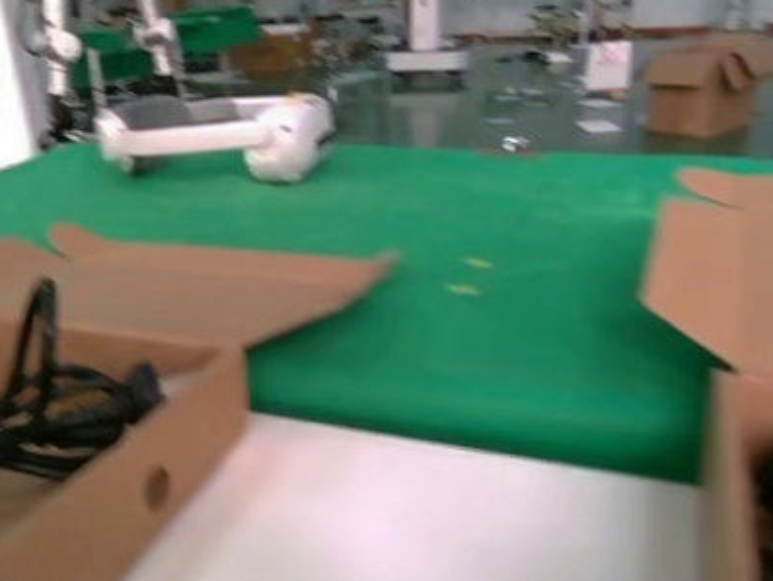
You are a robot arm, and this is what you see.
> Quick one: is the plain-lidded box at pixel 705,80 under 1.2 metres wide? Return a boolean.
true
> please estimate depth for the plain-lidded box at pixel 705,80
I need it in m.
It's 3.39 metres away.
